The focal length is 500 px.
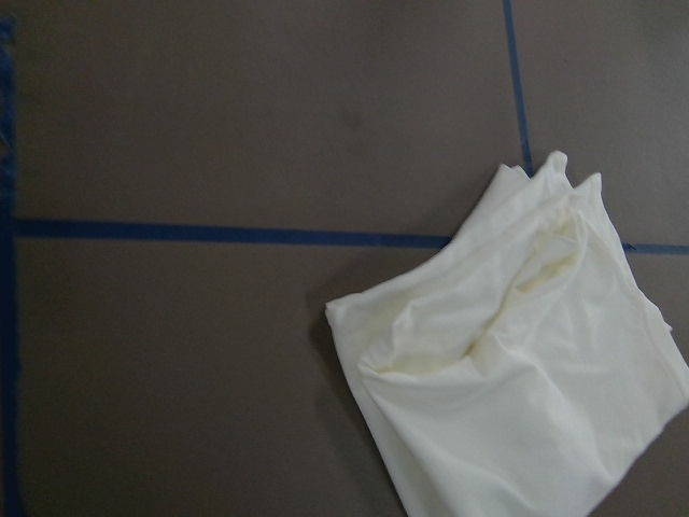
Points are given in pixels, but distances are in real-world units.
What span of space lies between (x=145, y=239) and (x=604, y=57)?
20.21 inches

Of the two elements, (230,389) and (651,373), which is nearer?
(230,389)

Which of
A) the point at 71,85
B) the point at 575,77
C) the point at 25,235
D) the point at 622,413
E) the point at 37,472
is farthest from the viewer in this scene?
the point at 575,77

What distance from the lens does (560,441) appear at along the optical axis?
38.1 cm

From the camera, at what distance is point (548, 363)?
40.4 centimetres

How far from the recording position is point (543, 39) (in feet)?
1.66

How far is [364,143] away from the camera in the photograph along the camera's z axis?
395mm

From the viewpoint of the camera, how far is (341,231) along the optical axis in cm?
36.8

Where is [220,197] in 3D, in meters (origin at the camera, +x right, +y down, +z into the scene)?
(-0.084, -0.043, 0.338)

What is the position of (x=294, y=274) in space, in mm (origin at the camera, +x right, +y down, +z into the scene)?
(-35, 9, 347)

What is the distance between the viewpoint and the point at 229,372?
1.049 feet

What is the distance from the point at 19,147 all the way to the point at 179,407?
179 millimetres

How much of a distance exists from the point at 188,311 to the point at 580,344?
32.2 cm

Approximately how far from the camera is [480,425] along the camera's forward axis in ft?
1.18

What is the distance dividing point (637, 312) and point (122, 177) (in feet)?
1.47

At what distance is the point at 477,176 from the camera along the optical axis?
0.44 meters

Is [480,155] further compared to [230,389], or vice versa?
[480,155]

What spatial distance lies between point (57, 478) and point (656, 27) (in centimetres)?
73.7

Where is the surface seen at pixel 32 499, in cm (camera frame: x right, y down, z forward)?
(-16.2, 12.3, 25.8)

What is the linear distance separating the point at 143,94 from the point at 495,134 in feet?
0.97

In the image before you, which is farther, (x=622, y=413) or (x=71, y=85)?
(x=622, y=413)

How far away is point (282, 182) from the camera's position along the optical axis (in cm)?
35.9

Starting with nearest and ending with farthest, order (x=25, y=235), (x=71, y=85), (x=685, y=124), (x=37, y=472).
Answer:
(x=37, y=472), (x=25, y=235), (x=71, y=85), (x=685, y=124)
